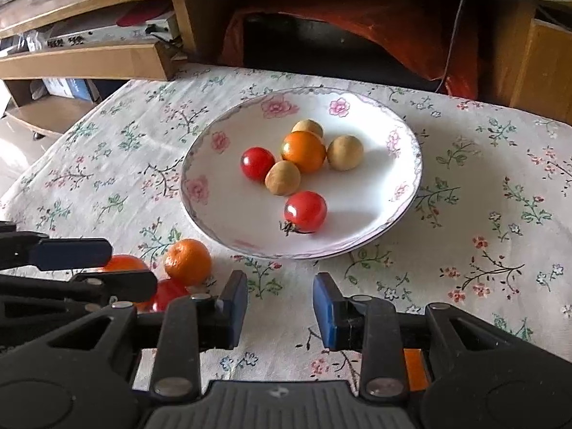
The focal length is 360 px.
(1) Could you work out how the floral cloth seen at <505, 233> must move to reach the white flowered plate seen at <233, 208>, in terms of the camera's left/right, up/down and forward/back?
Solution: left: 8.0in, then up: 0.7in, then forward: 2.0in
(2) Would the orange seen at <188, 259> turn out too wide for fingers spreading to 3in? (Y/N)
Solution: N
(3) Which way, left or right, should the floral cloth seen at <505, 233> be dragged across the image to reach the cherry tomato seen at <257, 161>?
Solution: left
